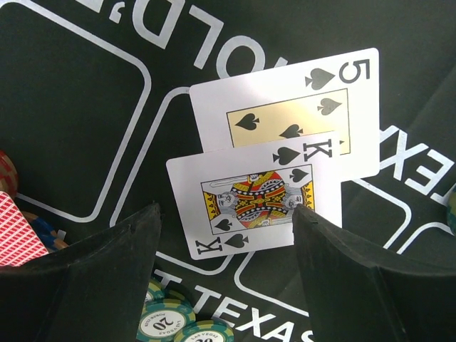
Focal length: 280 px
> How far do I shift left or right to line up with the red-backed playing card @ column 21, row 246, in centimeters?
left 10.0
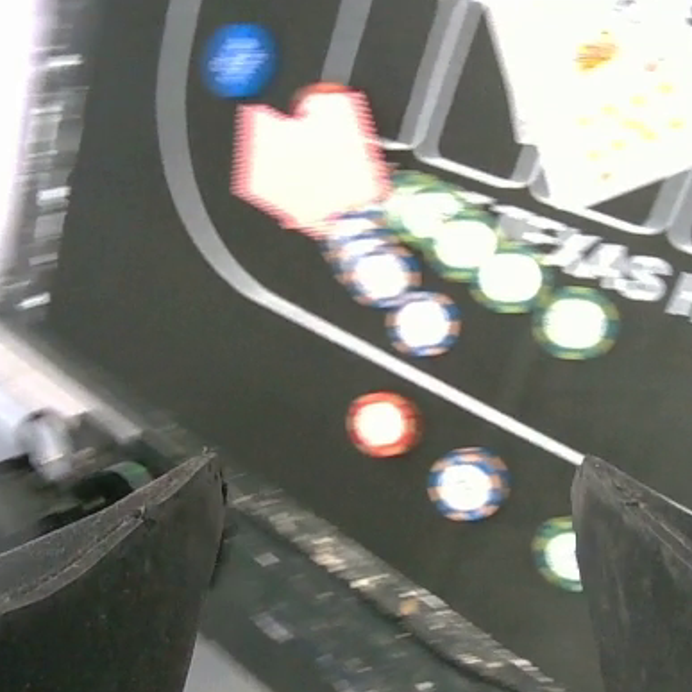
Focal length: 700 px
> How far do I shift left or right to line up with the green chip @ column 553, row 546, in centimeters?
right 8.8
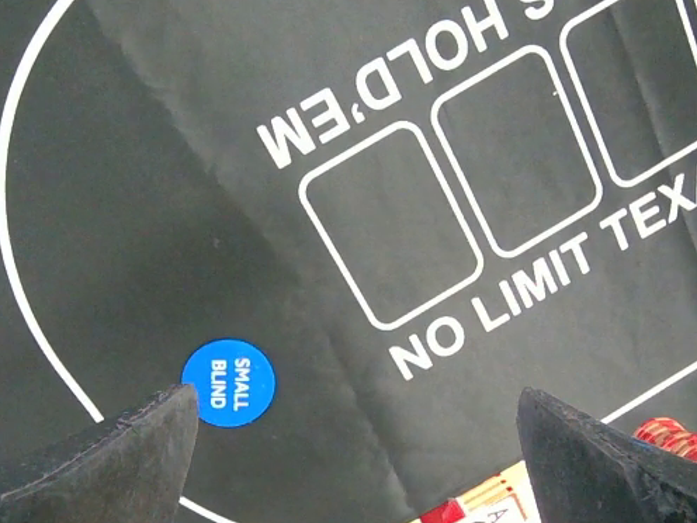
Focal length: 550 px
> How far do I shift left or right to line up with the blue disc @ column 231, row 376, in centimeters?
left 6.9
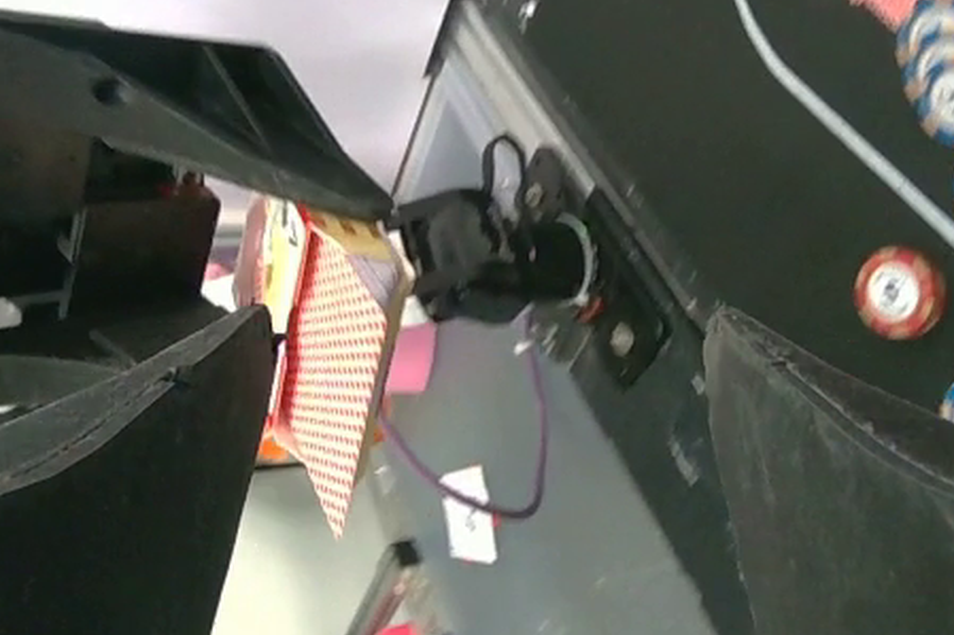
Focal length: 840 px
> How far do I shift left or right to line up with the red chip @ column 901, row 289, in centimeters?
right 19.1
